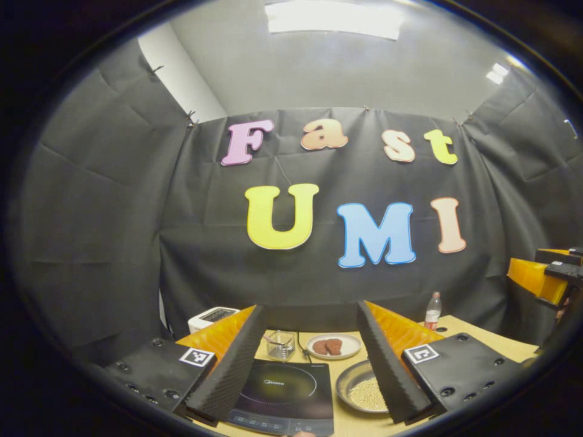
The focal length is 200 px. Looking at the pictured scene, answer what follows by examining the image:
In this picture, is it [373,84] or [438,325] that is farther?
[373,84]

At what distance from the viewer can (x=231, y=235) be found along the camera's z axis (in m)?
0.871

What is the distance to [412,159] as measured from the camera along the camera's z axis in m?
0.892

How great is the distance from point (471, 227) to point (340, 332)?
3.081ft

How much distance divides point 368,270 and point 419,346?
0.782 metres

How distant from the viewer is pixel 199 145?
1.105 meters

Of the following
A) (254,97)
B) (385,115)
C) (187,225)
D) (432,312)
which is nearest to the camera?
(432,312)

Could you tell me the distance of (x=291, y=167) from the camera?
0.962m

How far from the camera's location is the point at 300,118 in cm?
109.3

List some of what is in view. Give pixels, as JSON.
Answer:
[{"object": "black induction cooktop", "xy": [281, 395]}, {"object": "pot", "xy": [363, 391]}, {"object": "small glass basket", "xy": [280, 345]}]

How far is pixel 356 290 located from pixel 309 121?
1106 millimetres

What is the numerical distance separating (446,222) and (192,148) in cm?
158.9

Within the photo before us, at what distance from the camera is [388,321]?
10.4 cm

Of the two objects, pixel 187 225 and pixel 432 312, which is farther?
pixel 187 225

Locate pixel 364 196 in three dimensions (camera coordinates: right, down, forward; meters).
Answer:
(0.343, -0.120, 0.865)

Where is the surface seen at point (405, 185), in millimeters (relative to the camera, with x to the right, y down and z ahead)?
(578, -195, 852)

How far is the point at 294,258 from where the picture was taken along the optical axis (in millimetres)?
821

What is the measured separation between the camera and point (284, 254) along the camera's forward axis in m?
0.827
